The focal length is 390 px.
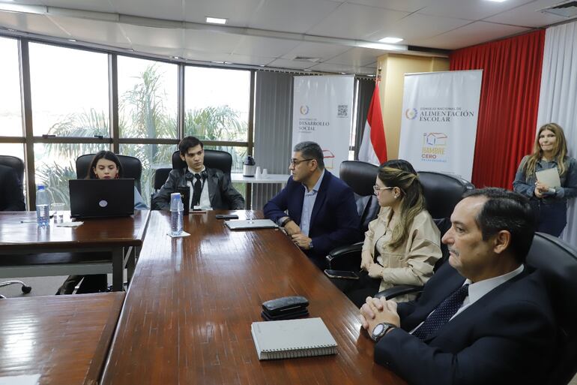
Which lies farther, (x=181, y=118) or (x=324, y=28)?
(x=181, y=118)

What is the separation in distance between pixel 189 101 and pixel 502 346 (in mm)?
5774

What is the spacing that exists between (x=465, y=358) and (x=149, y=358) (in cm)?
79

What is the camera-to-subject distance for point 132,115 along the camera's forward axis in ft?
17.9

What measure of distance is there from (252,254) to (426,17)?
289 cm

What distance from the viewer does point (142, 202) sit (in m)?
3.17

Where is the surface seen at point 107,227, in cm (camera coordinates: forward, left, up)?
(239, 110, -21)

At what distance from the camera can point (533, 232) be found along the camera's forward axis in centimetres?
108

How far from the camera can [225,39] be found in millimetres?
4430

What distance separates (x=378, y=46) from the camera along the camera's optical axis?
4.66 meters

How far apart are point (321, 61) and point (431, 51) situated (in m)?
1.48

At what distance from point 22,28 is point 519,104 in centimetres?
530

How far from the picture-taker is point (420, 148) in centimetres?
479

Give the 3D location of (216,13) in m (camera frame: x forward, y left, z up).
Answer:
(3.71, 0.67, 1.68)

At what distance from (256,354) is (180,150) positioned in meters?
2.65

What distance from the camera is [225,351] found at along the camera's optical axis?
3.52 feet

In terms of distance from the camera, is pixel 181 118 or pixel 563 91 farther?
pixel 181 118

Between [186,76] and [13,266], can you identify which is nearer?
[13,266]

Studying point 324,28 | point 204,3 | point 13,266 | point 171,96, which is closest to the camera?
point 13,266

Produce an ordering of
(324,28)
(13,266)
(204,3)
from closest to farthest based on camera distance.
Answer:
(13,266)
(204,3)
(324,28)

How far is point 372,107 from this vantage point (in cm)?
534

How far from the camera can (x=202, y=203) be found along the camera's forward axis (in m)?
3.55

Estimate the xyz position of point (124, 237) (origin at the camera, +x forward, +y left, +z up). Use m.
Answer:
(2.18, 0.91, -0.25)
